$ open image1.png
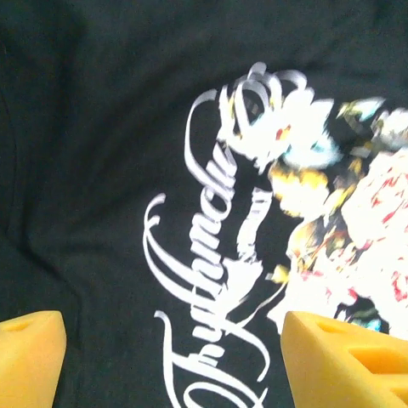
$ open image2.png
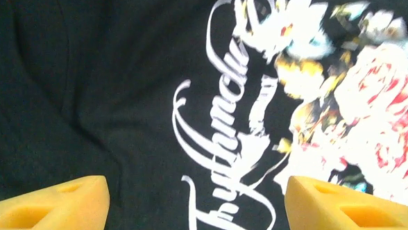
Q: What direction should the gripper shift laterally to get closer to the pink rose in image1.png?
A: Right.
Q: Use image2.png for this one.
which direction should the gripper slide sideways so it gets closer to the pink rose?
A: Right.
